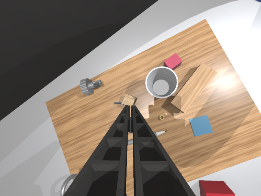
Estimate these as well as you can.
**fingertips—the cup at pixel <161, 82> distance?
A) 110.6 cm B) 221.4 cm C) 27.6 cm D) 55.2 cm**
C

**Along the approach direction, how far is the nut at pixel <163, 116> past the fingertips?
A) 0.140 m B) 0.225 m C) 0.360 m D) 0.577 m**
B

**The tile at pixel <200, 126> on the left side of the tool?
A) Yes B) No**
B

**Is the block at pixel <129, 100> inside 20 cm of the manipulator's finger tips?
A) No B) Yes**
A

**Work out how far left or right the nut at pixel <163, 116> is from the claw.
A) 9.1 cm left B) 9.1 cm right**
B

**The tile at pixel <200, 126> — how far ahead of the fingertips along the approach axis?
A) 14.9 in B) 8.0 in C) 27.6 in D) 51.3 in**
B

